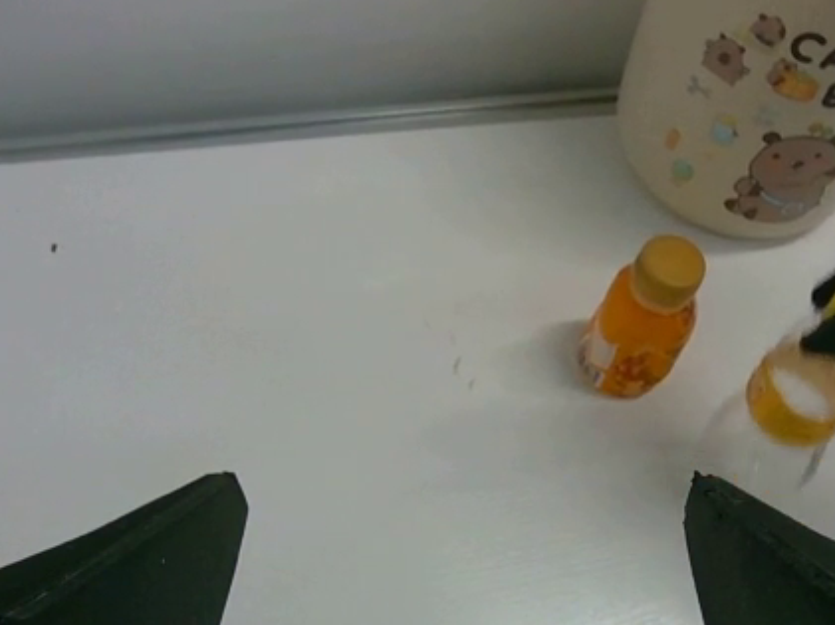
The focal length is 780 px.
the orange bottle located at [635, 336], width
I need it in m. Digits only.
0.056
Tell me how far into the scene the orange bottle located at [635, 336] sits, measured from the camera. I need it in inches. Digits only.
18.8
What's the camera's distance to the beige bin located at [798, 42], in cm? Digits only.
46.1
